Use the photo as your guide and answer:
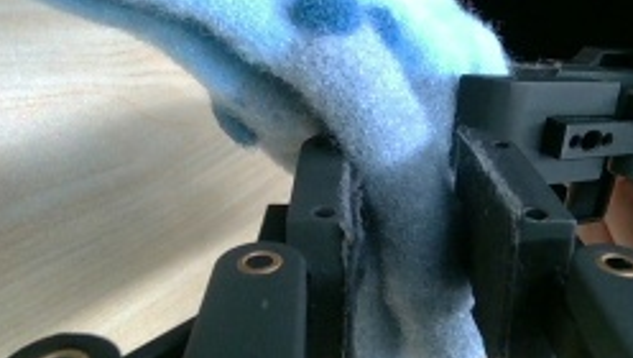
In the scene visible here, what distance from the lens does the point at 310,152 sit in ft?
0.31

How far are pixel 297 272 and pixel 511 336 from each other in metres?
0.03

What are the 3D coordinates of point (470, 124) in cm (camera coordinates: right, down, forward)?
(2.9, -1.0, 10.2)

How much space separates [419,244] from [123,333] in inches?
4.57

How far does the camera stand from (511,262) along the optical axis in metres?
0.07

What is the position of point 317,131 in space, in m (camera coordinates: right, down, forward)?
(0.000, -0.008, 0.098)

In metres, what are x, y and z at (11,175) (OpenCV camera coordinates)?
(-0.088, -0.001, 0.168)

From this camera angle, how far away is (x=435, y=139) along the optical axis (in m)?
0.10

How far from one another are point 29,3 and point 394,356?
0.17m

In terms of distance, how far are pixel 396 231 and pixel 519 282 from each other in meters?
0.03

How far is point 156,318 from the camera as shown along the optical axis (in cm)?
18.5

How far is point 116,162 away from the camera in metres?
0.19

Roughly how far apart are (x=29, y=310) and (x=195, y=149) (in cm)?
8.5

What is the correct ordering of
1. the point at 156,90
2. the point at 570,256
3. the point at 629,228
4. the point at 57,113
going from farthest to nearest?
the point at 156,90
the point at 57,113
the point at 629,228
the point at 570,256

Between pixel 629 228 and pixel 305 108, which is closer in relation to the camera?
pixel 305 108

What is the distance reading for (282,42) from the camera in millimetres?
90

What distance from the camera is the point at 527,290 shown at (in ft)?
0.24

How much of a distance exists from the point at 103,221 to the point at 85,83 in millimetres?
50

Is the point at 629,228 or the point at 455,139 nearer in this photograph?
the point at 455,139

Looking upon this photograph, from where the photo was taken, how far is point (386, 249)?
9.4 centimetres

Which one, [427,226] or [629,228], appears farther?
[629,228]

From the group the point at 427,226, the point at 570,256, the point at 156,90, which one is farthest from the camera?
the point at 156,90

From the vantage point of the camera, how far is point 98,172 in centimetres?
18.8
